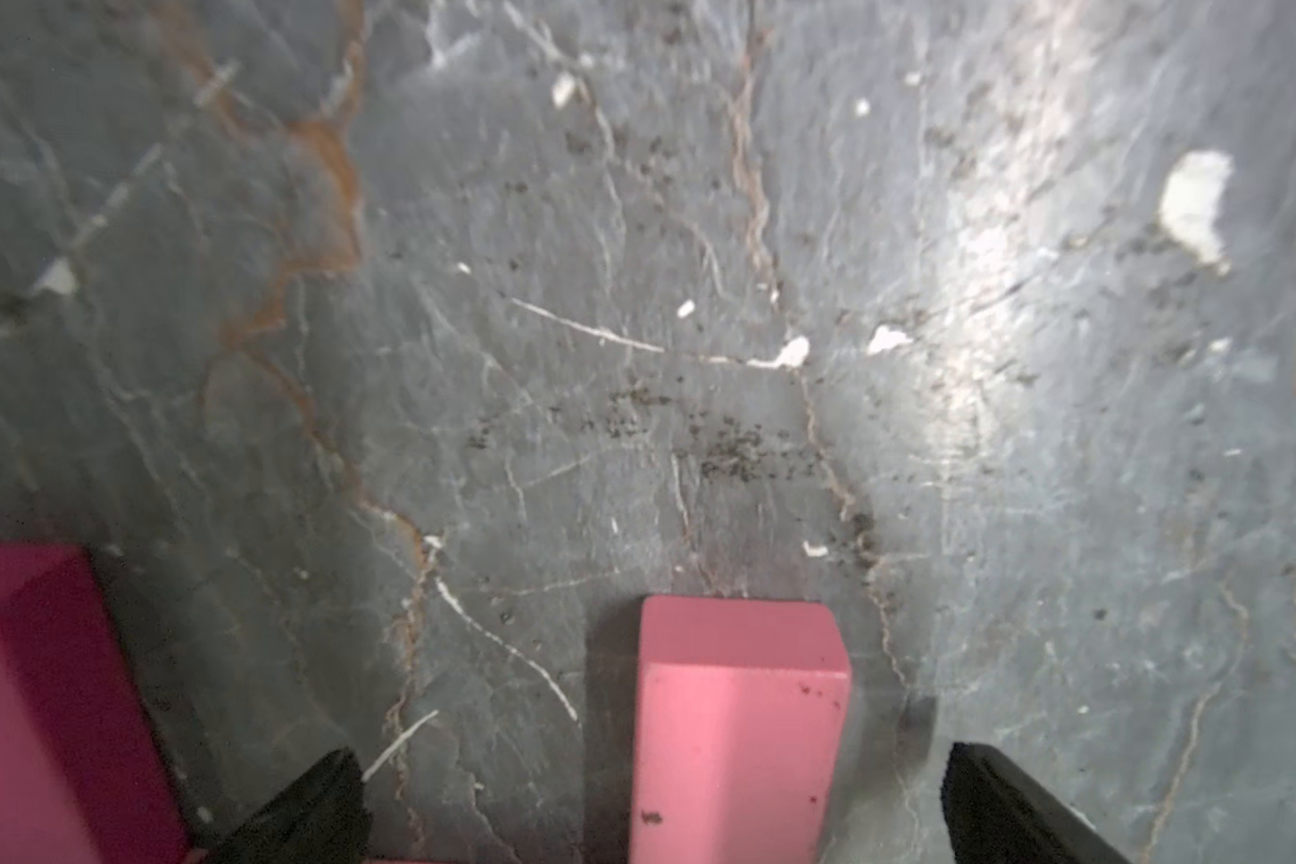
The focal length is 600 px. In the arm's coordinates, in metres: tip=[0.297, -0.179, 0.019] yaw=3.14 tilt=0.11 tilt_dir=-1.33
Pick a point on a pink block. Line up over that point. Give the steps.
Pink block: at (731, 778)
Spot straight below the gripper: (661, 792)
Gap right in the picture: about 0.011 m
Gap up in the picture: about 0.009 m
Picture right, in the arm's axes = (cos(yaw), sin(yaw)) = (cos(3.14), sin(3.14)) = (-1.000, 0.002)
Picture up, in the arm's axes = (-sin(yaw), cos(yaw)) = (-0.002, -1.000)
Move = gap right * picture right + gap up * picture up = 0.011 * (-1.000, 0.002) + 0.009 * (-0.002, -1.000) = (-0.011, -0.009) m
Target = tip + move = (0.297, -0.179) + (-0.011, -0.009) = (0.286, -0.188) m
Distance to move = sqrt((-0.011)^2 + (-0.009)^2) = 0.014 m
Lined up to begin with (within 0.02 m)? 0.014 < 0.02, so yes
